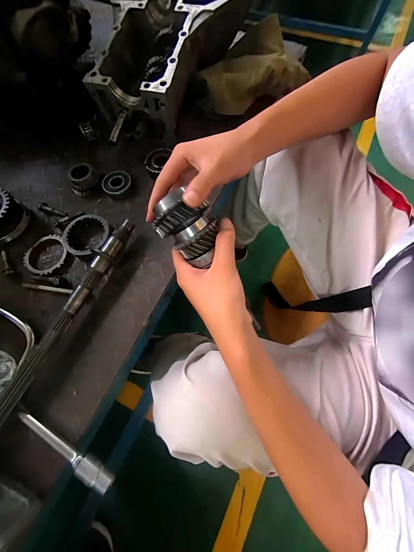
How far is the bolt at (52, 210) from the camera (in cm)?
35.1
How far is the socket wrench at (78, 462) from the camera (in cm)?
23.0
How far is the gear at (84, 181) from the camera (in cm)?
36.6
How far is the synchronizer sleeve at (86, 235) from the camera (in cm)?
32.5
